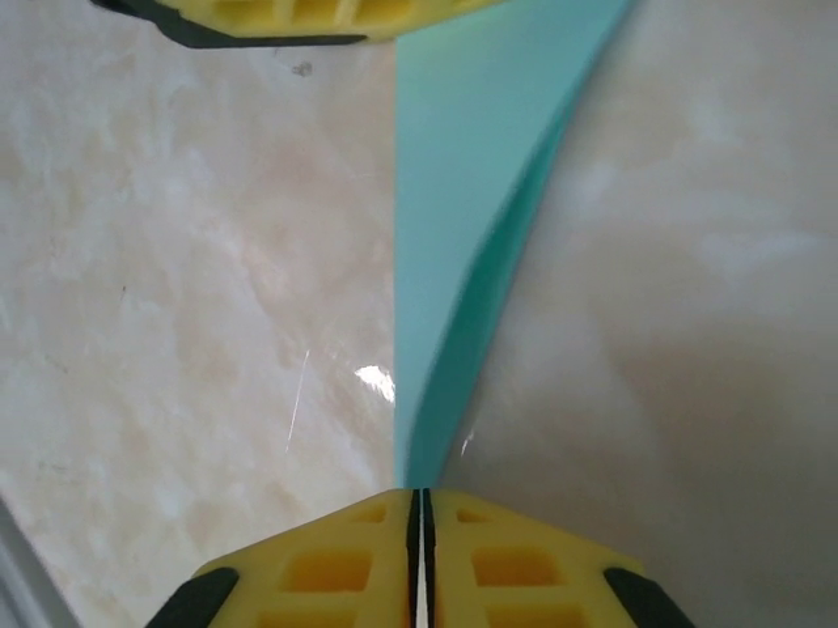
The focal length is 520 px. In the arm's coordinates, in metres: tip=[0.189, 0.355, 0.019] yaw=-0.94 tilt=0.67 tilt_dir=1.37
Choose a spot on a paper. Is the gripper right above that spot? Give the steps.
Paper: at (472, 196)
Going straight down, the gripper lands at: (446, 497)
Error right in the image: about 0.006 m
Error up in the image: about 0.059 m
Image right, in the arm's axes = (cos(yaw), sin(yaw)) = (cos(-0.94), sin(-0.94)) = (0.590, -0.808)
Image up, in the arm's axes = (-sin(yaw), cos(yaw)) = (0.808, 0.590)
Move = error right * image right + error up * image up = 0.006 * (0.590, -0.808) + 0.059 * (0.808, 0.590) = (0.051, 0.030) m
Target = tip + move = (0.189, 0.355) + (0.051, 0.030) = (0.240, 0.385) m
Length of the move = sqrt(0.051^2 + 0.030^2) = 0.059 m
Lined up (within 0.02 m)? 0.059 >= 0.02, so no
